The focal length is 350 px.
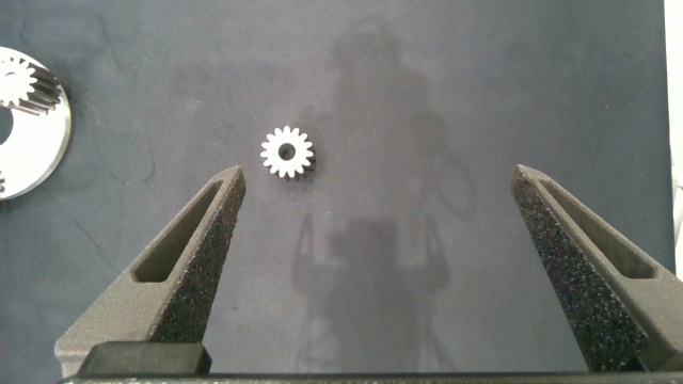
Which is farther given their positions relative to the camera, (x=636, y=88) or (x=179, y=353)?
(x=636, y=88)

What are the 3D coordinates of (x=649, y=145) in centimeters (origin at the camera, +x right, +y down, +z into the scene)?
(26.6, -4.1, 30.1)

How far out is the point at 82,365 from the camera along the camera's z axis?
0.060 meters

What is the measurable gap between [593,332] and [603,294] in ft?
0.035

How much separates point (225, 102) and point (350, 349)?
0.241 m

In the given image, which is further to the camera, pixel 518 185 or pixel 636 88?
pixel 636 88

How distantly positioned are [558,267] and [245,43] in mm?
306

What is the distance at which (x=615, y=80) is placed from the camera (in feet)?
1.004

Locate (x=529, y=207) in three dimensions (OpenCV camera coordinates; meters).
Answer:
(0.060, 0.005, 0.114)

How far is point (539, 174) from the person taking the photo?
0.116 m

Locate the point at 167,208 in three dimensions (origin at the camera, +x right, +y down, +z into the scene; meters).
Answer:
(-0.157, 0.014, 0.303)

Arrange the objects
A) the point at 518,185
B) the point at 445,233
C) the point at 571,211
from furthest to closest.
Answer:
the point at 445,233
the point at 518,185
the point at 571,211

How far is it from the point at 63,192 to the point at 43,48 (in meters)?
0.135

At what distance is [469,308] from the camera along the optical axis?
0.294 meters

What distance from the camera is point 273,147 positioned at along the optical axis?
0.916 feet

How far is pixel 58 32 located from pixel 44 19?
0.018m

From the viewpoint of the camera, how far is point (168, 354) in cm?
6.2

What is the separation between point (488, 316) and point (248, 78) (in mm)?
295

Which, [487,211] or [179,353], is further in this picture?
[487,211]

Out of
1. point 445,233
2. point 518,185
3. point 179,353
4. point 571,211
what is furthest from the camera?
point 445,233

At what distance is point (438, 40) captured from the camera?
1.019 ft

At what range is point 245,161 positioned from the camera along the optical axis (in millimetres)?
305

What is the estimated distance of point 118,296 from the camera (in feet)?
0.238
